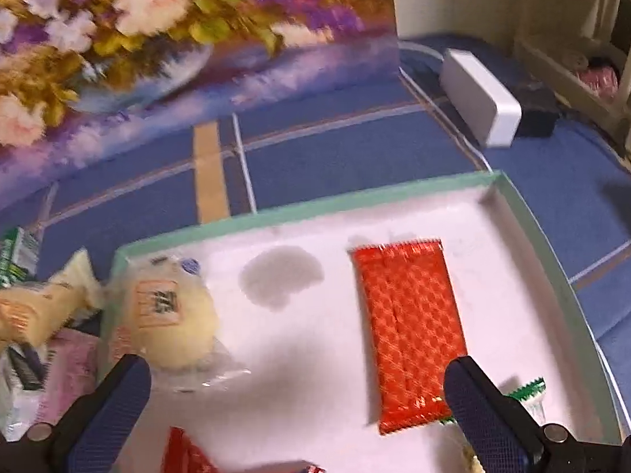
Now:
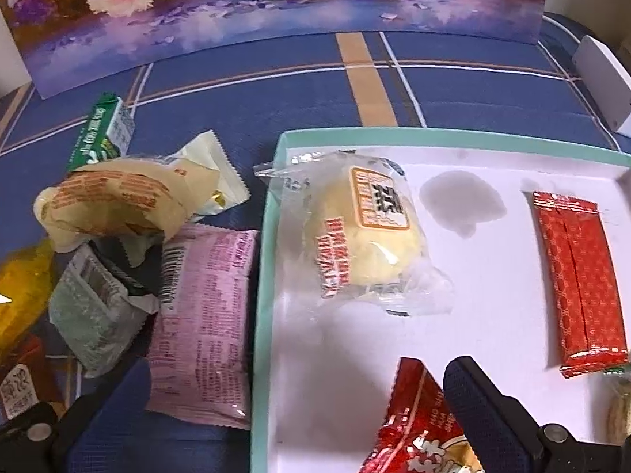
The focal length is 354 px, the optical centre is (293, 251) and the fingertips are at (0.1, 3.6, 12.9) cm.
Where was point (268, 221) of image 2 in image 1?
[104, 327]
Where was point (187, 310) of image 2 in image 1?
[54, 399]
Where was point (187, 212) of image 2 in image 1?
[53, 326]
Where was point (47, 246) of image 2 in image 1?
out of view
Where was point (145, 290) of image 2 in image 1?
[38, 385]
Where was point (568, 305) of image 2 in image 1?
[384, 360]
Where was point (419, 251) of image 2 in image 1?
[207, 336]
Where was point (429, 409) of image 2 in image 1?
[195, 466]
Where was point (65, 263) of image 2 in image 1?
out of view
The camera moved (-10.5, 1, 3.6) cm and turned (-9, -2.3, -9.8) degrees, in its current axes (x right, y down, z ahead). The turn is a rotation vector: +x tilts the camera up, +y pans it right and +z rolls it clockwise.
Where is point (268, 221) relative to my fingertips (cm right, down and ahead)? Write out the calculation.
Match in image 1: (104, 327)
Lens distortion: too large to triangulate
Depth ≈ 17.3 cm
Right of the camera = (x − centre x) × depth / focal length = (268 − 293) × 17.3 / 354 = -1.2 cm
Down from the camera = (y − centre y) × depth / focal length = (221 − 251) × 17.3 / 354 = -1.5 cm
From the fingertips = (right, down, depth) − fingertips = (-1.2, -1.5, 17.3) − (0.1, 3.6, 12.9) = (-1.3, -5.1, 4.4) cm
Would the fingertips close on that exact spot? no
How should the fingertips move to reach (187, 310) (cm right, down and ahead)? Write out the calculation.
Match in image 1: (54, 399)
Lens distortion: too large to triangulate
Depth ≈ 15.4 cm
Right of the camera ≈ -4.8 cm
Down from the camera ≈ 2.7 cm
From the fingertips = (right, down, depth) − fingertips = (-4.8, 2.7, 15.4) − (0.1, 3.6, 12.9) = (-4.9, -0.9, 2.5) cm
Would the fingertips close on that exact spot? no
